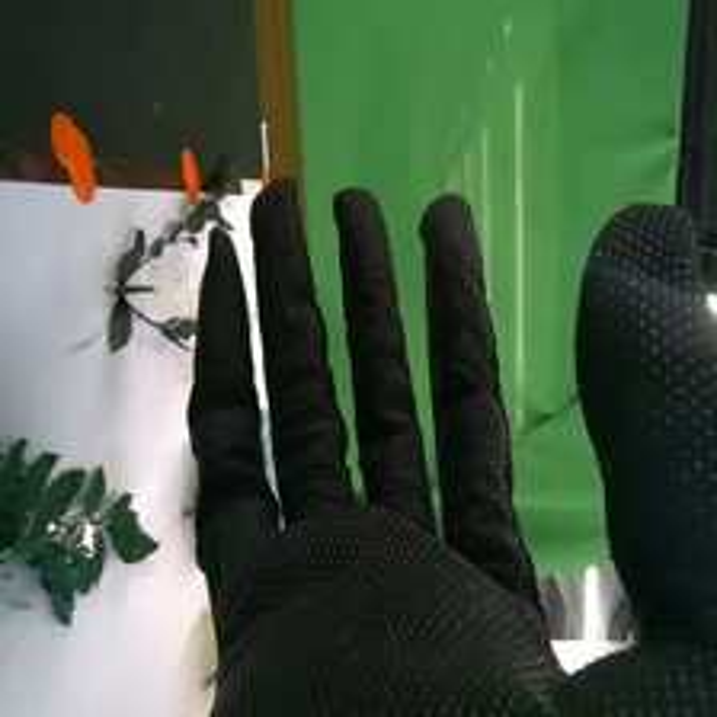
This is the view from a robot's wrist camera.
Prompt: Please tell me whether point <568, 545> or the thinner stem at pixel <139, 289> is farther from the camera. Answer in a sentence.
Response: Point <568, 545> is the more distant one.

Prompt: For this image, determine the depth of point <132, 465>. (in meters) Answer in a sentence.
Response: It's 0.184 metres away.

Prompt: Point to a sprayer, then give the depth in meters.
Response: I can't find the sprayer in this picture.

